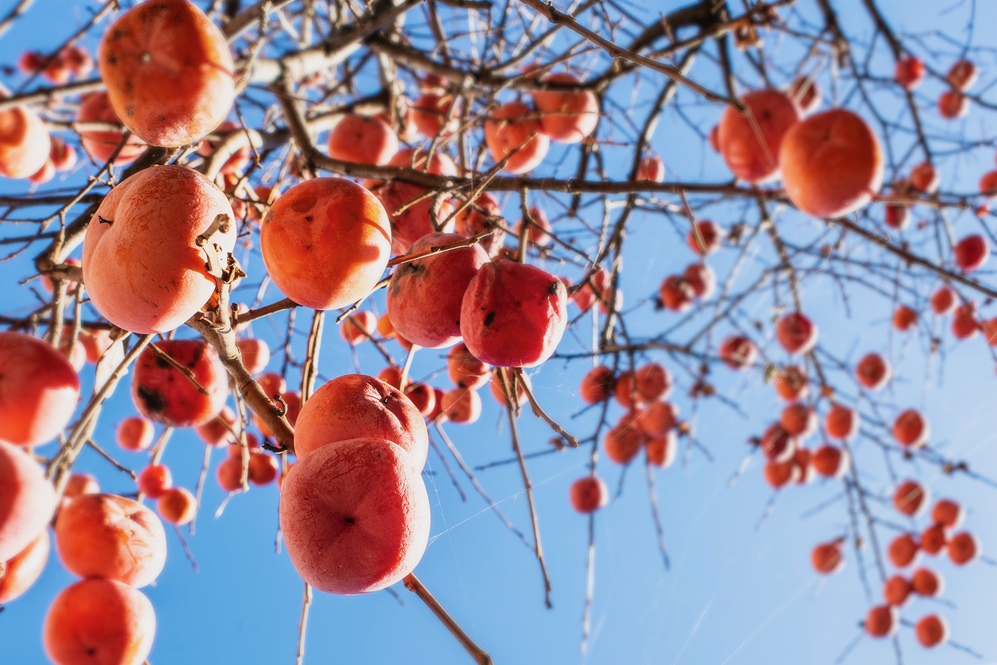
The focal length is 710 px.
### What distance separates the persimmon @ [157, 249] from the camera? Answer in millimeters. Number only.
308

### How far does the camera sit from the surface at [367, 491]? Answer in millimeters. Number only.
305

### Which would the camera see as farther away: the surface at [151, 219] or the surface at [136, 50]?
surface at [136, 50]

